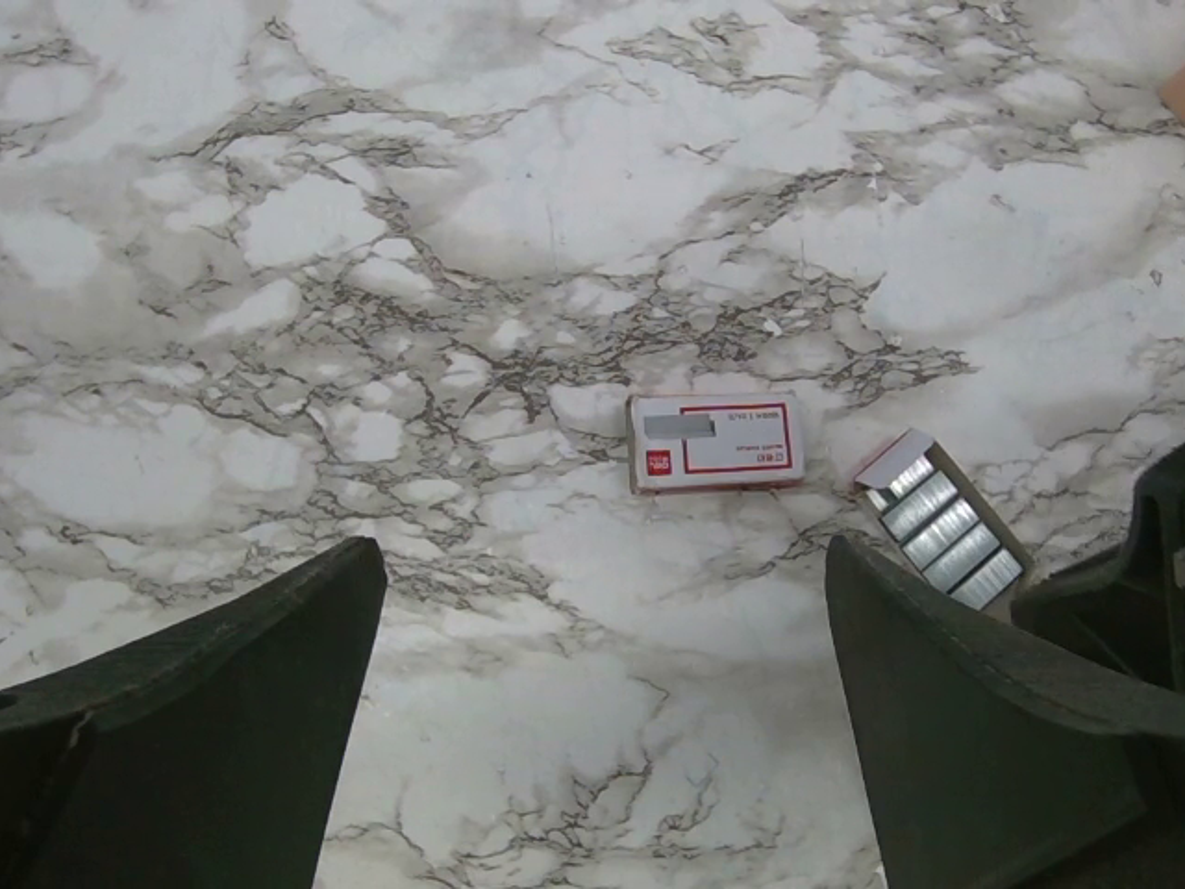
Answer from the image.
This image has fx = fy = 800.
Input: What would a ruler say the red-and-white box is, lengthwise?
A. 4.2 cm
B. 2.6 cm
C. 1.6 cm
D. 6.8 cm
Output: D.
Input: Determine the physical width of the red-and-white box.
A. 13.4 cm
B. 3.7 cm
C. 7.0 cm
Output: B.
